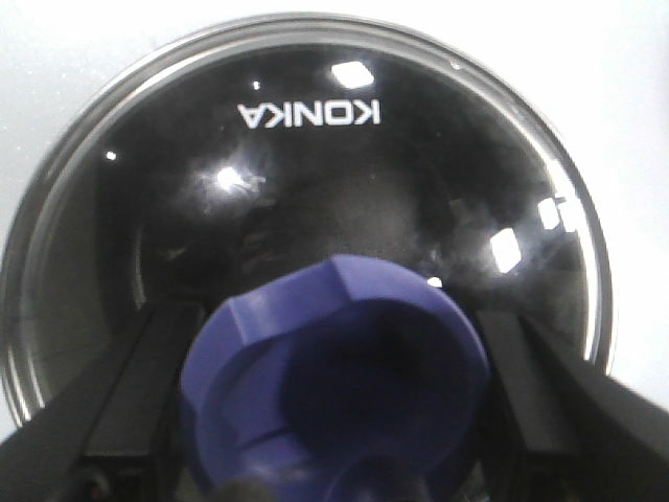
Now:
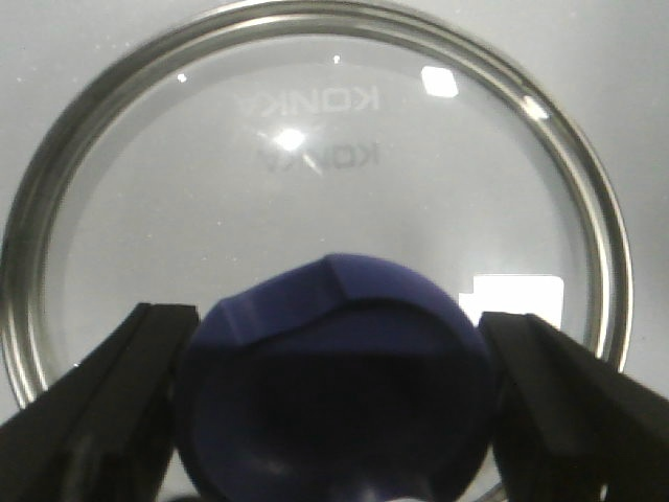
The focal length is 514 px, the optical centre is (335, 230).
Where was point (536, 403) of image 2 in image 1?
on the gripper
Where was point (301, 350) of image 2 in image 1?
moved
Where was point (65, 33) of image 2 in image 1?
out of view
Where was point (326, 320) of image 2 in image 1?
moved
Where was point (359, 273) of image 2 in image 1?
moved
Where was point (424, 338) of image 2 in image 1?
moved
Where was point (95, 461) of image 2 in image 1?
on the gripper
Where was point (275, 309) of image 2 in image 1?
moved
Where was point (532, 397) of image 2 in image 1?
on the gripper
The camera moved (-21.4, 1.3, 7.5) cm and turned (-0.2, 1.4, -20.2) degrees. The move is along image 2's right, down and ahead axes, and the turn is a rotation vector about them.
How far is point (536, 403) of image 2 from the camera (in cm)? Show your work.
Same point in image 1: it moves with the camera, so can't triangulate
Depth ≈ 8.3 cm
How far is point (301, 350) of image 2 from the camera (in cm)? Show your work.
Same point in image 1: it moved, so can't triangulate
Depth ≈ 8.6 cm
